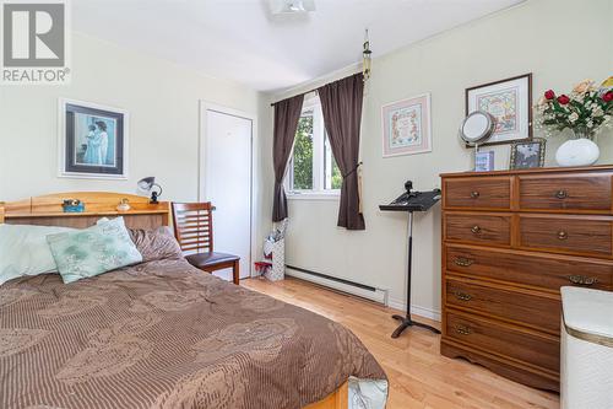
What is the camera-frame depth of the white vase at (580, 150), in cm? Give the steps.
Edge pixels: (555, 154), (600, 151)
Real span across the view: about 25.0 cm
Span in pixels = sqrt((600 - 555)^2 + (154 - 151)^2) = 45 px
Focal length: about 290 px
Distance from the camera = focal length * real span / span in pixels = 290 * 25.0 / 45 = 161.1 cm
